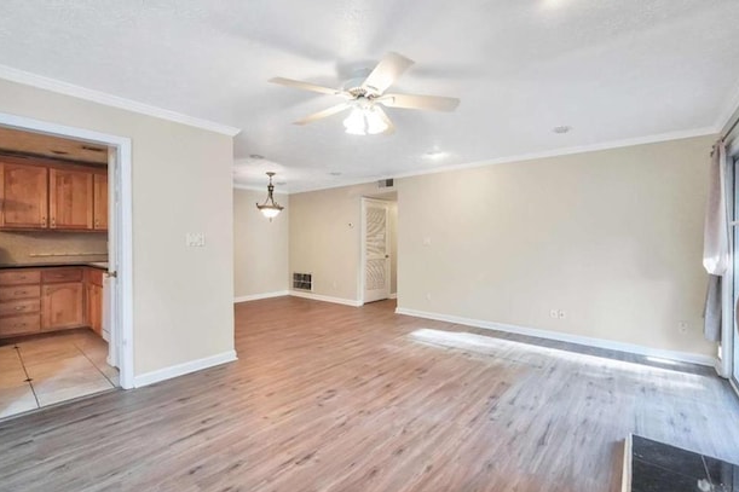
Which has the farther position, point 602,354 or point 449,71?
point 602,354

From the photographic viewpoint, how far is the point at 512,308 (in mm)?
5078

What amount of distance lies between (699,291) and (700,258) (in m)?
0.37

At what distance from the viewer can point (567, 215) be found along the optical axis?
462 centimetres

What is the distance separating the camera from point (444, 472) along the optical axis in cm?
201

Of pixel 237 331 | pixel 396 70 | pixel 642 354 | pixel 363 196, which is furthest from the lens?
pixel 363 196

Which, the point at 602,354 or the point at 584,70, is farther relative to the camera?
the point at 602,354

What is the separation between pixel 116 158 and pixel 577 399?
463 cm

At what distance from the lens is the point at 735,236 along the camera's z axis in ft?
10.9

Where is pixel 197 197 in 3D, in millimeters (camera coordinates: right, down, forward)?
(-1797, -505, 3540)

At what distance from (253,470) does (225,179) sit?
2.86 meters

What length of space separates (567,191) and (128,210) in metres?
5.09

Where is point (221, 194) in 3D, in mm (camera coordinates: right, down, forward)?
(-1629, -572, 3738)

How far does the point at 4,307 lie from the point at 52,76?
12.1 ft

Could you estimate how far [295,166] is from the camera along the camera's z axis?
562 cm

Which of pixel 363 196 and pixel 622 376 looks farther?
pixel 363 196

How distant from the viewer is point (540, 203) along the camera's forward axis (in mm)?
4837

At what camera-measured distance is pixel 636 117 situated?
3437 mm

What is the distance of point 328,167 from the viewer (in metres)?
5.75

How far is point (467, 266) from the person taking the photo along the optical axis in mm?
5498

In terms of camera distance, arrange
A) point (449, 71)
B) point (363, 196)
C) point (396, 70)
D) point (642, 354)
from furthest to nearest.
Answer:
point (363, 196), point (642, 354), point (449, 71), point (396, 70)

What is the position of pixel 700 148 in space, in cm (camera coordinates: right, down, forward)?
(362, -107, 380)

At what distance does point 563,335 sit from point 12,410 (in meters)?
5.80
